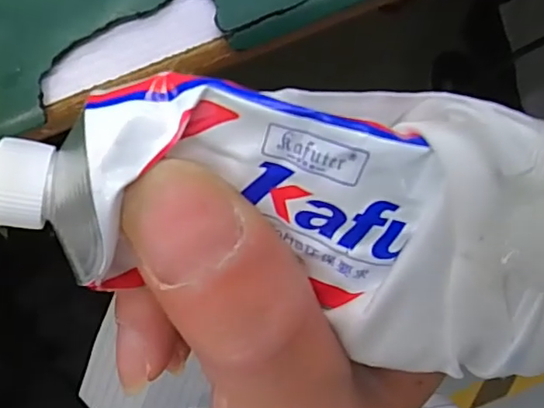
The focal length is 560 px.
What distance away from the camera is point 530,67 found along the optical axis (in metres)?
0.501

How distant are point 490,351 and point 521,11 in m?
0.469

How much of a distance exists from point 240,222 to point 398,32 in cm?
72.6

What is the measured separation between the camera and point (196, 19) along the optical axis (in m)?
0.125

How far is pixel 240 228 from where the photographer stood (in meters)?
0.088

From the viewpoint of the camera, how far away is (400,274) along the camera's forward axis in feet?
0.295

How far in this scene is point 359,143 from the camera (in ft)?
0.266

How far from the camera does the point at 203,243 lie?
0.282ft

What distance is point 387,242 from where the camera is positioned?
0.090m

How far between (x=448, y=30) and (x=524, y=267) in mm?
673

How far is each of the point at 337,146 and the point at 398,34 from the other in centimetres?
72.7

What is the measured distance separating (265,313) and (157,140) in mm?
31

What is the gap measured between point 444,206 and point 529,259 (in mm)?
19

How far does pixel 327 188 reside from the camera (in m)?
0.086

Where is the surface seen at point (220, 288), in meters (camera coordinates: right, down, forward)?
(-0.008, 0.013, 0.086)

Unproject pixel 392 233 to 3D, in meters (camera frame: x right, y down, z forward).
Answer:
(0.019, 0.005, 0.090)

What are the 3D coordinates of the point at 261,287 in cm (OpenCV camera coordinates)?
(-0.1, 1.3, 8.8)

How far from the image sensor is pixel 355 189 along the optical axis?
85 mm
